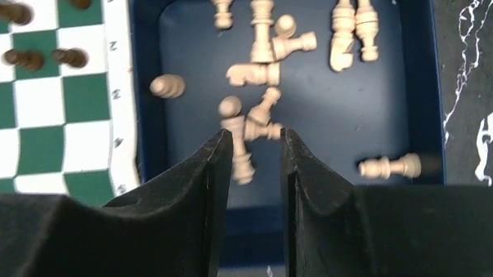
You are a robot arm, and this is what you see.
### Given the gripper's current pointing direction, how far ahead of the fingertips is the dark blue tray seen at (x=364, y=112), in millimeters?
78 millimeters

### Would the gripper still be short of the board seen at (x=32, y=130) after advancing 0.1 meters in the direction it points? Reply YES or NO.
NO

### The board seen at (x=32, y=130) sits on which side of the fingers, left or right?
Left

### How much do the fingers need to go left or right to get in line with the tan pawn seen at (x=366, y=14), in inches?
Right 3.0 inches

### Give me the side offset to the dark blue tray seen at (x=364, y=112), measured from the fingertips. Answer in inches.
Right 3.1 inches

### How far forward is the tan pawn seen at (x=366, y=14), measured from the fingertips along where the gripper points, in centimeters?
12.2 centimeters

